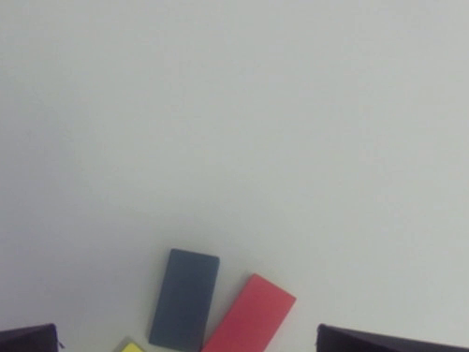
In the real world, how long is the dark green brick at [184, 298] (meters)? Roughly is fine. 0.04
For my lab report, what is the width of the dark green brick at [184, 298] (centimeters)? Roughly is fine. 2
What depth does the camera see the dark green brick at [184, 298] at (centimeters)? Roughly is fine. 18
